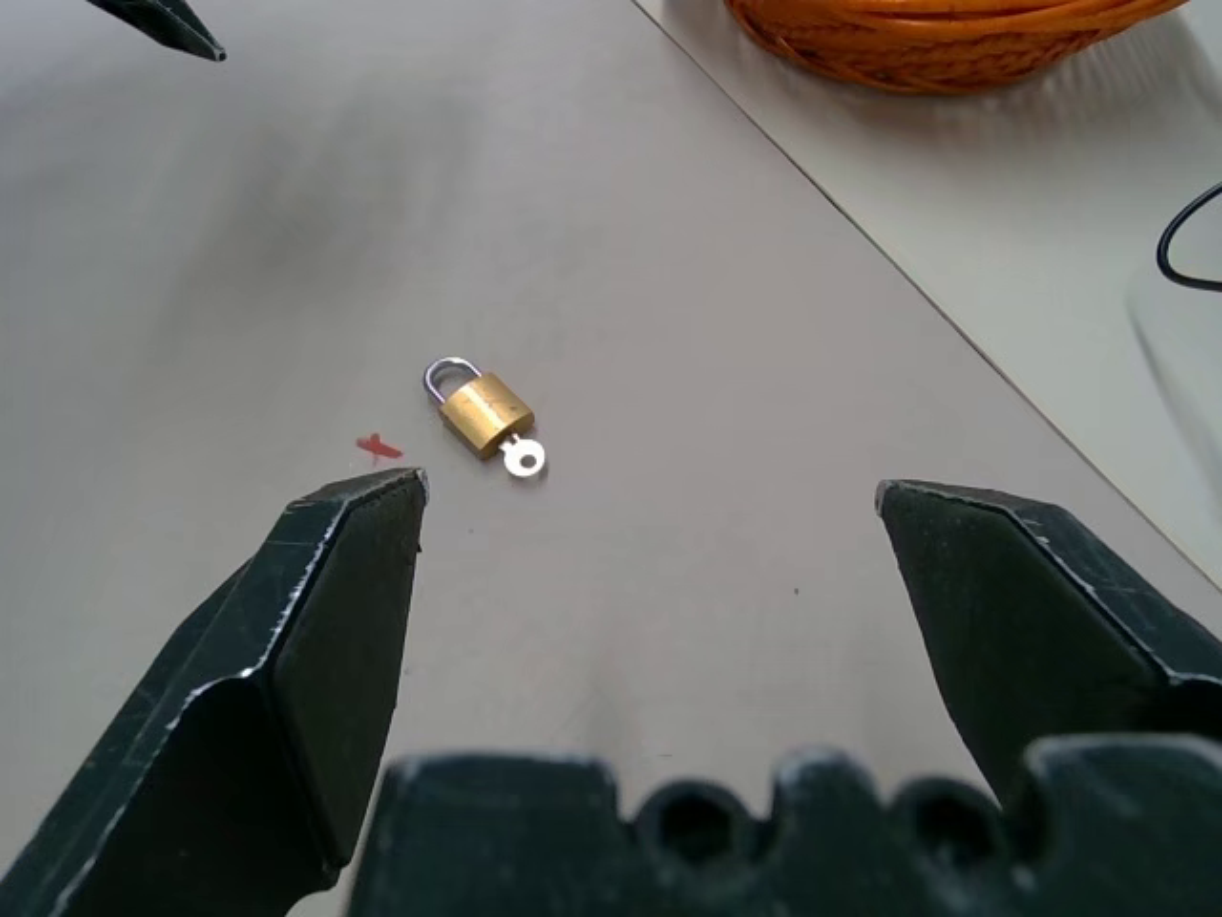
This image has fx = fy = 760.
The estimated width of the brass padlock is 0.9in.
The brass padlock lies at roughly 9.6in from the camera.
